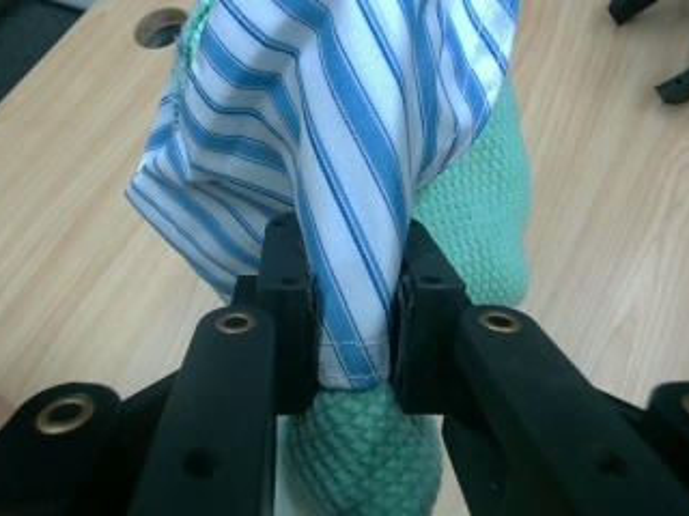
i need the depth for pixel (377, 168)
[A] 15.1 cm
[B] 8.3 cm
B
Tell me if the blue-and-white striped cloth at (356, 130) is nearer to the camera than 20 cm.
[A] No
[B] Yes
B
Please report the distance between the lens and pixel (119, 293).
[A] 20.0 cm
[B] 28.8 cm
B
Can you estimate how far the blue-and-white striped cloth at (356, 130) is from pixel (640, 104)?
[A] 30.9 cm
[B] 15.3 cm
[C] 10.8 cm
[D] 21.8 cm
A
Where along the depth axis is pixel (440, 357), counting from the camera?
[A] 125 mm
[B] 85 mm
B
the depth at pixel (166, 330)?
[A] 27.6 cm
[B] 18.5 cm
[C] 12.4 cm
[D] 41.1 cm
A
